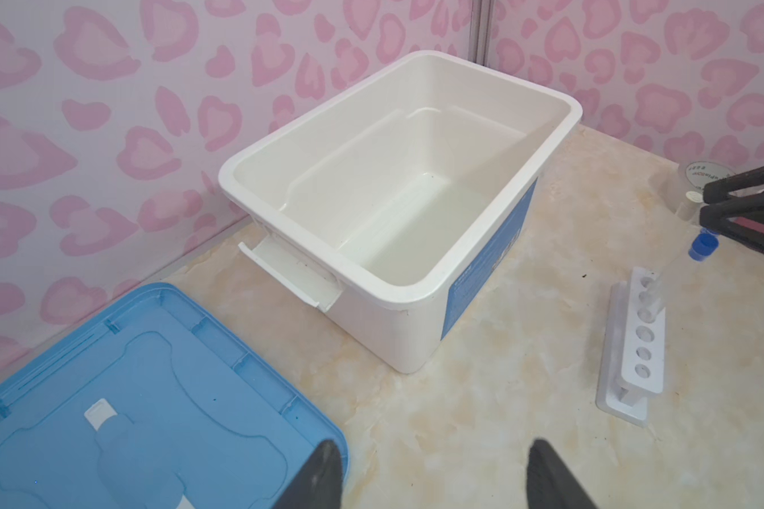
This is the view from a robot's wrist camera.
- the white rack @ column 634, row 352 offset from fingertips along pointing direction: 22.2cm
- gripper advance to level with the blue-capped tube @ column 702, row 246: 20.8cm
- sideways move to the white rack @ column 634, row 352: Right by 20.2cm
- lateral gap from the gripper to the blue-capped tube @ column 702, row 246: Right by 22.3cm
